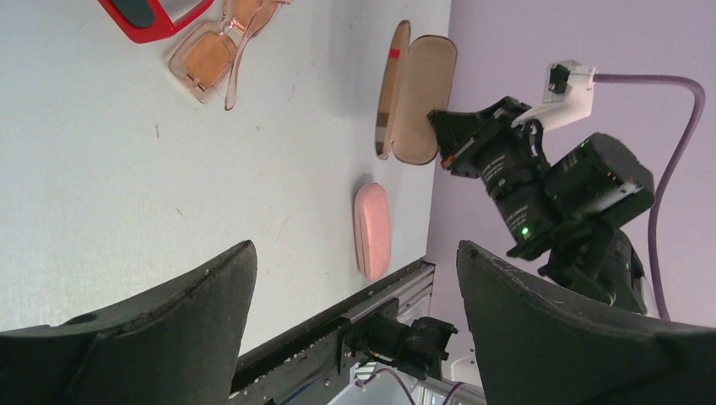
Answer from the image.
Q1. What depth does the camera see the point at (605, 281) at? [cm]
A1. Depth: 32.3 centimeters.

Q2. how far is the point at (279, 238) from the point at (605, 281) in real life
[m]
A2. About 0.332 meters.

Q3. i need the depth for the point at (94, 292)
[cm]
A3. It's 26.4 centimeters away.

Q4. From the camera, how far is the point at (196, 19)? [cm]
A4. 29.9 centimeters or so.

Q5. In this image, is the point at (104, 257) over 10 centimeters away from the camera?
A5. yes

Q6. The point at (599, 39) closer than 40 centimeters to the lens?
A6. no

